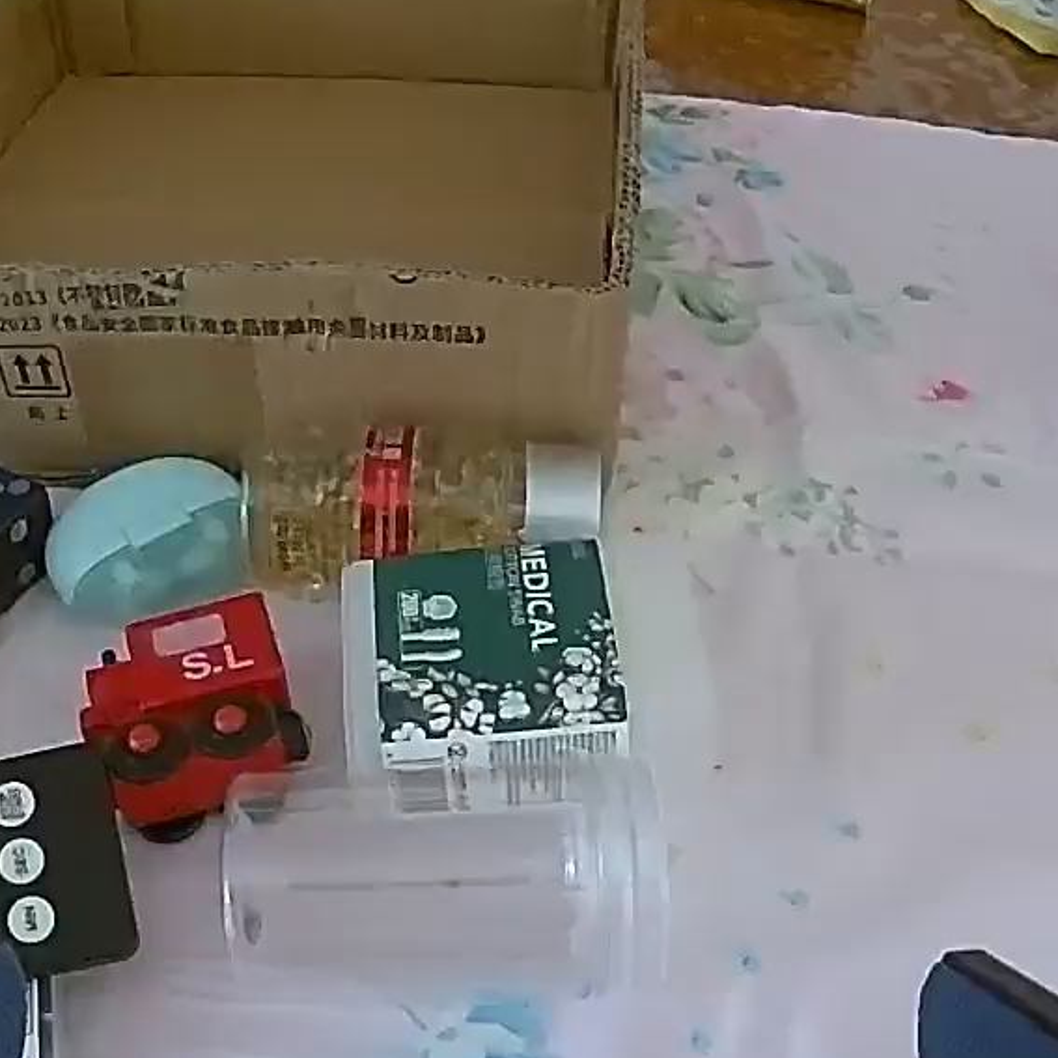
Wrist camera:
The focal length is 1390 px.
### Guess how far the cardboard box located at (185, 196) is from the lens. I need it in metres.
about 0.487 metres

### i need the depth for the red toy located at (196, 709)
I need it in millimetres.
about 322 millimetres

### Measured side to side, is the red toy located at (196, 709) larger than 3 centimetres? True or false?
true

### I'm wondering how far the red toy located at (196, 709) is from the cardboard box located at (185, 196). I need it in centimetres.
about 24.6 centimetres

